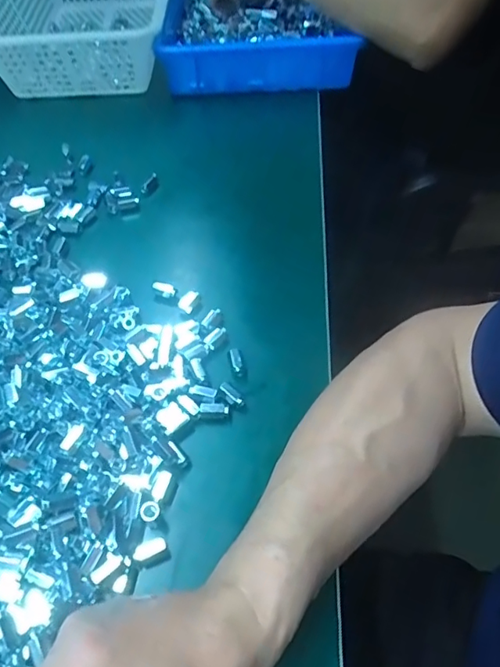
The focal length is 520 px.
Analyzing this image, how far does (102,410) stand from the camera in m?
0.366

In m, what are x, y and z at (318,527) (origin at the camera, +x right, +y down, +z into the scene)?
(0.037, 0.104, 0.277)

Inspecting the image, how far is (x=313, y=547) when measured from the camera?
10.62 inches

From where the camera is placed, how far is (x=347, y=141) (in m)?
0.735

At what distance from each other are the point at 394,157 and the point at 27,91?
49.0 cm

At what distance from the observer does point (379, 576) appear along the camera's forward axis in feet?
1.471

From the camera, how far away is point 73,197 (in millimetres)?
523

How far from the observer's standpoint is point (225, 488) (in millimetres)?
365

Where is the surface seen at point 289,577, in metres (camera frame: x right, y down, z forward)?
(0.019, 0.122, 0.257)

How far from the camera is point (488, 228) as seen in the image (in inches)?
36.12

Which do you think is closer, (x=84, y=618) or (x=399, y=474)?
(x=84, y=618)

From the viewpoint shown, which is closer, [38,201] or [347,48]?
[38,201]

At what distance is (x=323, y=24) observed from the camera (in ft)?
2.168

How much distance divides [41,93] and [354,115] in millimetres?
393

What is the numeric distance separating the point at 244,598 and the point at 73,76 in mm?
616

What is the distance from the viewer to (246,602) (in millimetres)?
249

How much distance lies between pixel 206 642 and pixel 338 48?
59.3cm

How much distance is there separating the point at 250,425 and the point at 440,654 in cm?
24.8

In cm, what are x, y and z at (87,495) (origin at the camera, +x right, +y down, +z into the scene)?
(-10.7, 10.6, 33.0)

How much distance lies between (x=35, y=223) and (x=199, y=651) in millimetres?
423

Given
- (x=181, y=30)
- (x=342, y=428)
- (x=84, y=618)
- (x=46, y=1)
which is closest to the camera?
(x=84, y=618)

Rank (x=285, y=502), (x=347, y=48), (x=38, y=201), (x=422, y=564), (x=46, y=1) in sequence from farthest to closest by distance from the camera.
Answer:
(x=46, y=1)
(x=347, y=48)
(x=38, y=201)
(x=422, y=564)
(x=285, y=502)

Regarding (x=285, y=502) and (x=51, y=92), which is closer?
(x=285, y=502)
